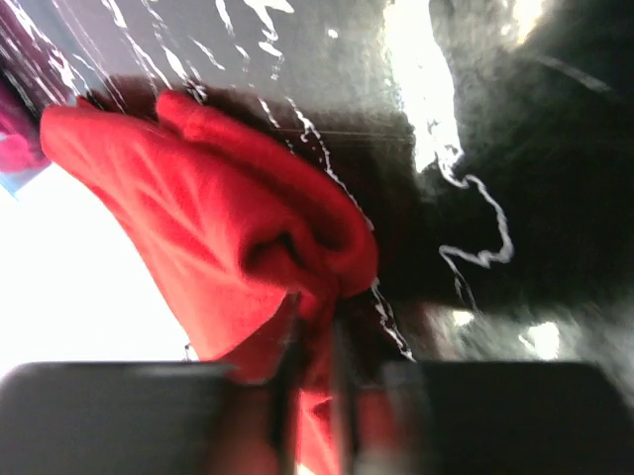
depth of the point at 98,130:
16.6cm
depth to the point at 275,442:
6.4cm
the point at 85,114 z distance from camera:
18.2cm
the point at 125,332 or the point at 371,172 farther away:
the point at 125,332
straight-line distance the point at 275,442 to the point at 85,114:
18.3cm
